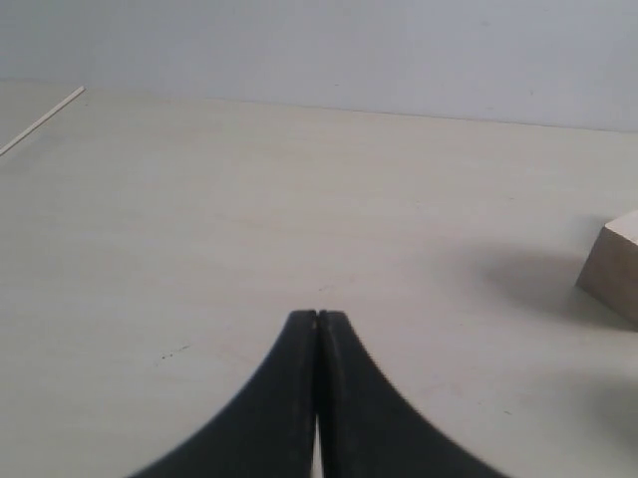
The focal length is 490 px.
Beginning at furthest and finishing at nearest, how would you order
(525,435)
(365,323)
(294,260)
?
(294,260), (365,323), (525,435)

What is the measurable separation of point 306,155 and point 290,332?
42.3 cm

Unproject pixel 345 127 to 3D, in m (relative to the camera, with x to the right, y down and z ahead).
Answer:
(0.033, -0.104, 0.575)

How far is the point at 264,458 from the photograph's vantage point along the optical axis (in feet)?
0.20

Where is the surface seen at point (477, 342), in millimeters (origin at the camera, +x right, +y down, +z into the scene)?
(104, 81, 320)

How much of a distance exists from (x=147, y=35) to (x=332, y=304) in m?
0.41

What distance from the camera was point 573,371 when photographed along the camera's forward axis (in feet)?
1.00

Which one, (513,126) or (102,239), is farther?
(513,126)

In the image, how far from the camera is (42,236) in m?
0.39

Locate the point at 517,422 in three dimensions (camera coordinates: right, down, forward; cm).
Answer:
(11.1, 11.4, 27.4)

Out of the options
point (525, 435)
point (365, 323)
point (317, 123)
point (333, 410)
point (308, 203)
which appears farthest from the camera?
point (317, 123)

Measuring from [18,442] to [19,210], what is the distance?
0.733 ft

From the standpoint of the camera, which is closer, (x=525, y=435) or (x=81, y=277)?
(x=525, y=435)

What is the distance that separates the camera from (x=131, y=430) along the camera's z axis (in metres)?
0.26

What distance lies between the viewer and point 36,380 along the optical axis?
281 millimetres

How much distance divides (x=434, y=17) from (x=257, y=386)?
53.8cm

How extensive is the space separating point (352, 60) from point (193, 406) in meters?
0.43

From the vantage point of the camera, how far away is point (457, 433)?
268 millimetres

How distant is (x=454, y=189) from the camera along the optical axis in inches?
18.65

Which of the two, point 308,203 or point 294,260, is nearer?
point 294,260

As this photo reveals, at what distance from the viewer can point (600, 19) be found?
52.8cm

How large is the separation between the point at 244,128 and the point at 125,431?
0.37 meters

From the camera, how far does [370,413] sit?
0.07m
